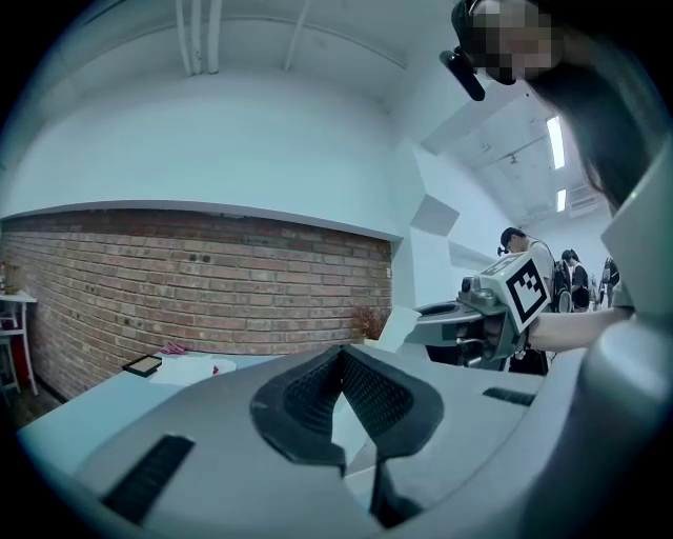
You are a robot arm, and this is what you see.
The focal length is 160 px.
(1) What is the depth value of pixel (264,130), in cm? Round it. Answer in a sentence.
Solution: In this image, the depth of pixel (264,130) is roughly 70 cm.
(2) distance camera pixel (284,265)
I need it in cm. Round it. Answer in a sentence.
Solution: Measured from the camera, pixel (284,265) is 78 cm away.
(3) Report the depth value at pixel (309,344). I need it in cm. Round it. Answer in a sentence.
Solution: The distance between the lens and pixel (309,344) is 76 cm.
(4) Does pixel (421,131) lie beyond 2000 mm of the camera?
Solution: no
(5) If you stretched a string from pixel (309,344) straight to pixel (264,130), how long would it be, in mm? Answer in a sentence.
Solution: The distance of pixel (309,344) from pixel (264,130) is about 1231 mm.
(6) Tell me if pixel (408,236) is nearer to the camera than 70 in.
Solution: yes
